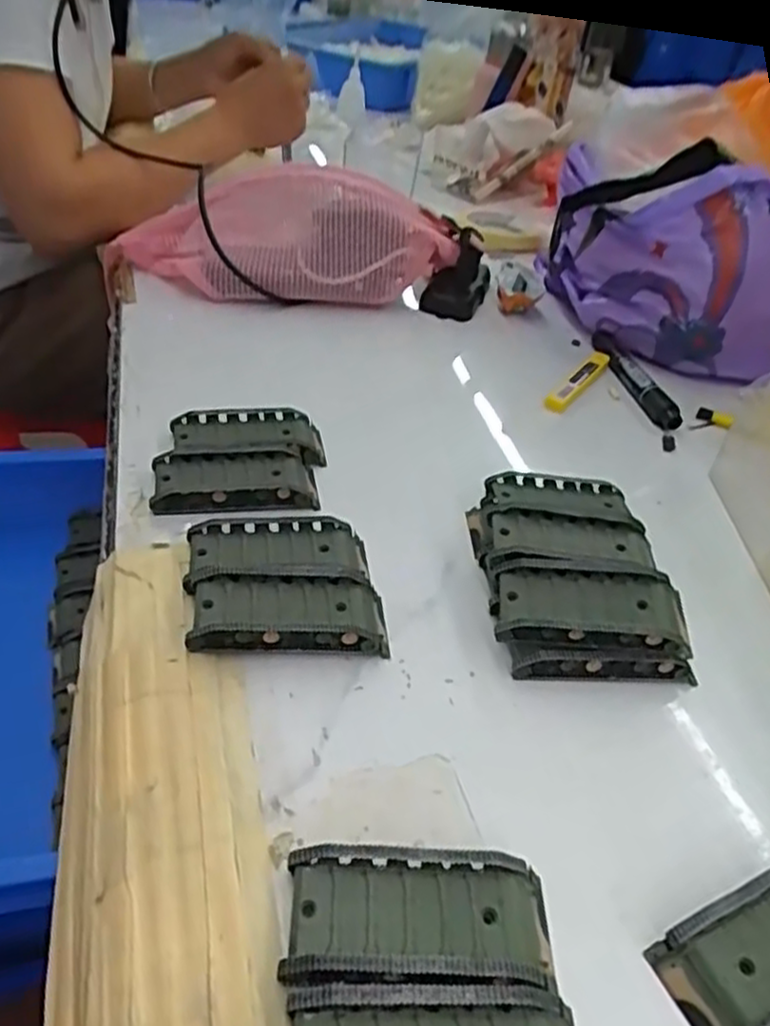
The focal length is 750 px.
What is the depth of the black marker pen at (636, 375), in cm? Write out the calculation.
Opposite edges: (592, 334), (678, 428)
Real size across the line of sight ≈ 10.6 cm
Size in pixels = √((678 − 592)² + (428 − 334)²) = 127 px
Depth = focal length × real size ÷ size in pixels = 750 × 10.6 ÷ 127 = 62.6 cm
